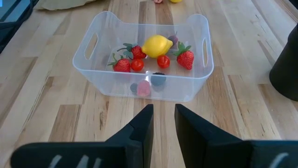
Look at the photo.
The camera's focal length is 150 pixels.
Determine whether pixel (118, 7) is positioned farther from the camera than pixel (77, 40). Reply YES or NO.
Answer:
YES
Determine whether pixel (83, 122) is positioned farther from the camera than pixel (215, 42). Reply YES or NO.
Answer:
NO
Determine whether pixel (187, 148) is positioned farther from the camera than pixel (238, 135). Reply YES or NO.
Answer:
NO
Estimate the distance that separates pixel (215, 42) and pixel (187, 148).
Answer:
12.4in
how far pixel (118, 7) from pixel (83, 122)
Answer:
13.0in
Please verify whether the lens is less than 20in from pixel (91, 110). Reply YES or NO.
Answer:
YES
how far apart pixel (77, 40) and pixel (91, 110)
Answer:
7.4in
